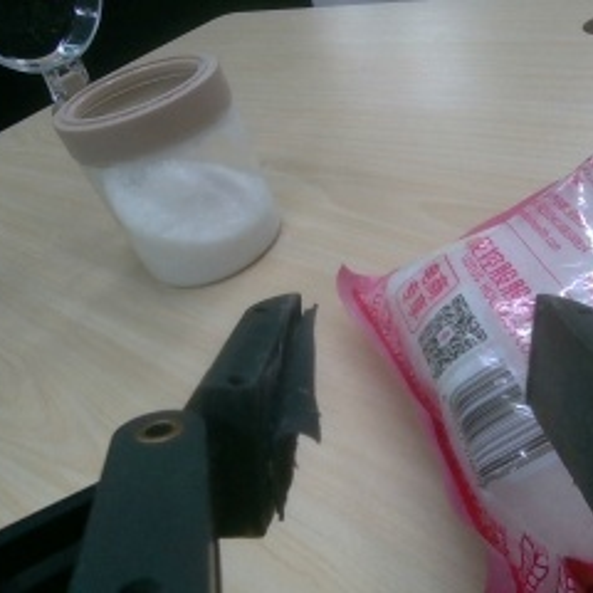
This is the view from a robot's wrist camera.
**What's the minimum gripper opening that fits around the jar at column 147, row 127?**
approximately 7.1 centimetres

**What size is the jar at column 147, row 127 along its longest edge?**
approximately 11.5 centimetres

